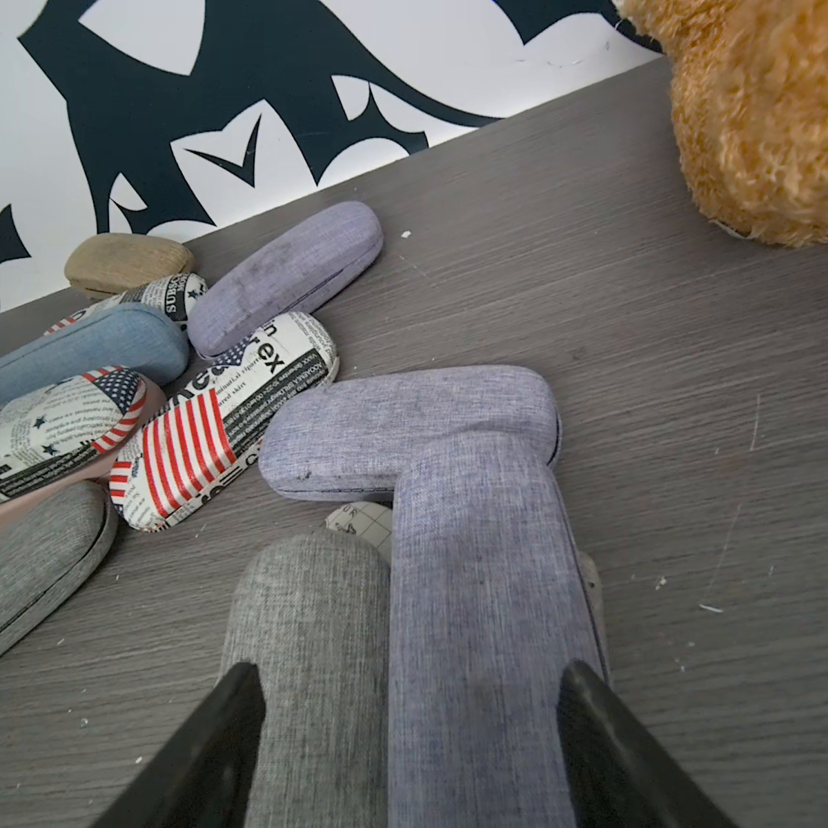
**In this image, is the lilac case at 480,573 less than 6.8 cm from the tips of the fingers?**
yep

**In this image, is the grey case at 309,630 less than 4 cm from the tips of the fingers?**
nope

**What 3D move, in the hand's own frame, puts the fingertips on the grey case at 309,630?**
left by 3.5 cm, then down by 3.5 cm, then forward by 4.2 cm

